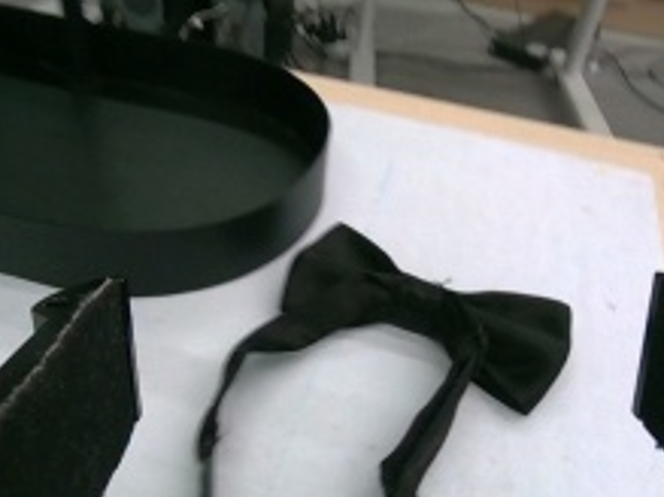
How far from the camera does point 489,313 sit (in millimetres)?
228

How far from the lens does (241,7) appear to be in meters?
1.703

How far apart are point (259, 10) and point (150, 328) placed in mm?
1603

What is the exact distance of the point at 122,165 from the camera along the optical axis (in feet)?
0.980

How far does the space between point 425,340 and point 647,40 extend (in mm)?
2463

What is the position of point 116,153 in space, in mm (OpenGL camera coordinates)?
(-100, 44, -307)

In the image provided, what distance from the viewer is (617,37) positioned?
2.322m

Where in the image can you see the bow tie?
(404,334)

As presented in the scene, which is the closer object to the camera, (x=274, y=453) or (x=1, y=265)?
(x=274, y=453)

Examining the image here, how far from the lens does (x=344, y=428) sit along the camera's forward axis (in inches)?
7.92

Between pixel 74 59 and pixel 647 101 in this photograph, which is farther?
pixel 647 101

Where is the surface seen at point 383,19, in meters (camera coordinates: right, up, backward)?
(0.171, 0.768, -2.270)

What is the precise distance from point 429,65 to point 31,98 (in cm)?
179.2

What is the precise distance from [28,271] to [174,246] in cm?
5.5

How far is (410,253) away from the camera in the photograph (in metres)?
0.272

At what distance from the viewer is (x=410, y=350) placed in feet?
0.754

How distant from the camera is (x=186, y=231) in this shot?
0.223 meters

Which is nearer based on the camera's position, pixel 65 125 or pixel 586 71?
pixel 65 125
